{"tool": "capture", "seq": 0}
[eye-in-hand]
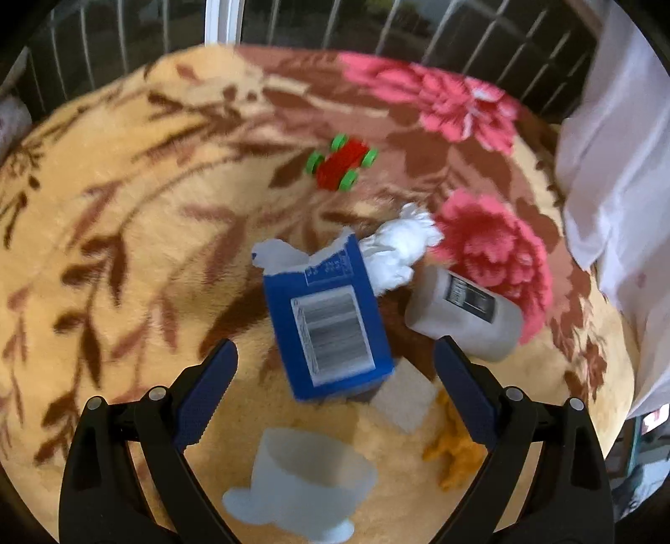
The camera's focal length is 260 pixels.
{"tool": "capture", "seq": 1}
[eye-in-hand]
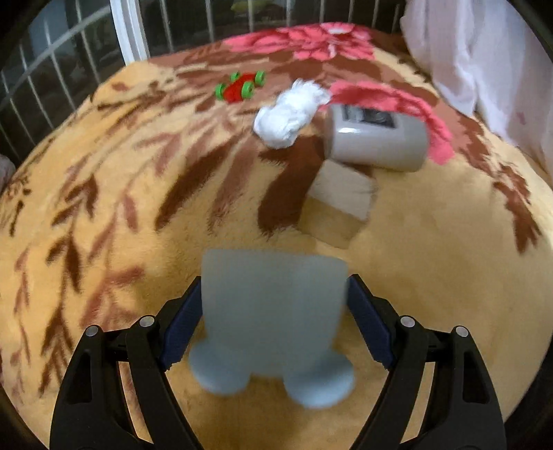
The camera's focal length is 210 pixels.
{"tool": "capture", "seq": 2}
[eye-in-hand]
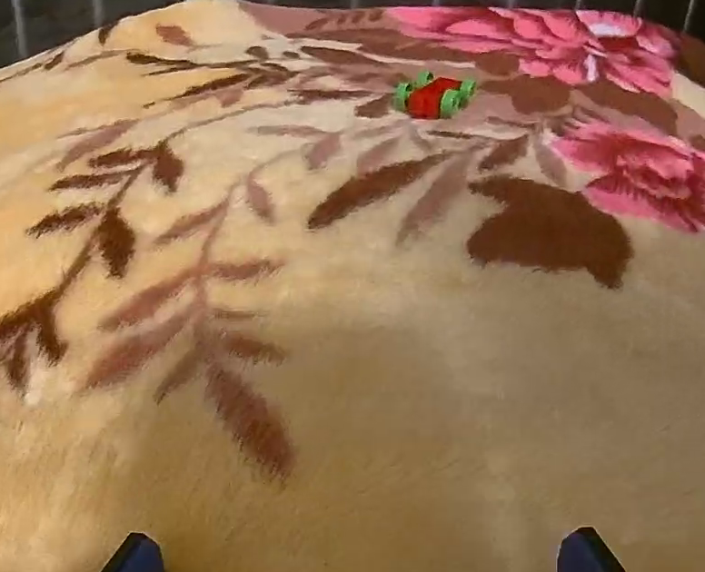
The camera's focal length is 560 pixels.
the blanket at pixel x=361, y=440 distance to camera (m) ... 0.15
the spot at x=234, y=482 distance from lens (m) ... 0.13
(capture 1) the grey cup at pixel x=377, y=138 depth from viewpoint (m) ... 0.13
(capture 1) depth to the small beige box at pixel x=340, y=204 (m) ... 0.11
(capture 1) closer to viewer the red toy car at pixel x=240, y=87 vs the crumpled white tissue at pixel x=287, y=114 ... crumpled white tissue
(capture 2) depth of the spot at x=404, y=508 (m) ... 0.13
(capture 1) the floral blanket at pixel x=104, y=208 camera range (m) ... 0.13
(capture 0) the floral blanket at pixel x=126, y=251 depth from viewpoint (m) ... 0.14
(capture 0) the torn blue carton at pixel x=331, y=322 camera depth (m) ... 0.11
